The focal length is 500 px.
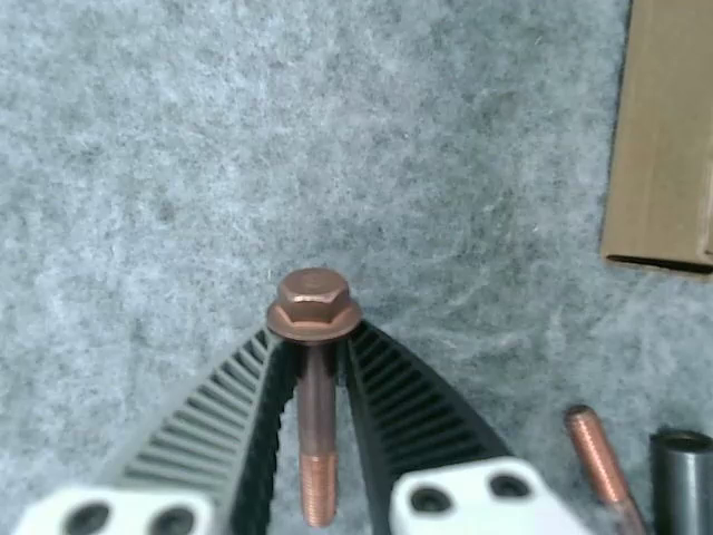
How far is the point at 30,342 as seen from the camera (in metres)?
0.13

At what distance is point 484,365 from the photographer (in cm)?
14.1

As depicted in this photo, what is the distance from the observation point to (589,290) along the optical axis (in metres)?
0.14

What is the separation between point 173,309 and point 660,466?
0.472 feet

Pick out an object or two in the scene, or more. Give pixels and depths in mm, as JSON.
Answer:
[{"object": "bolt", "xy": [318, 414], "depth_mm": 121}]

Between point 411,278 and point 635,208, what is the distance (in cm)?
6.0

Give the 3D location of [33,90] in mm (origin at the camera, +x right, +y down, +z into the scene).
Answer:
(-82, -46, 128)

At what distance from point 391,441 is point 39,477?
10.3 cm

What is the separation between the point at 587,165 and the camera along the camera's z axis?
14.1cm

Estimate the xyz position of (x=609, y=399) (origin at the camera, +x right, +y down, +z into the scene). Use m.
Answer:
(0.072, 0.036, 0.143)

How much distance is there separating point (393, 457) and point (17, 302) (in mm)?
107

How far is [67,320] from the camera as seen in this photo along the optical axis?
13.1cm

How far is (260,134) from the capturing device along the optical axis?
0.436ft

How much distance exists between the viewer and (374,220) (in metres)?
0.14

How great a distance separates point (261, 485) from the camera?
90mm
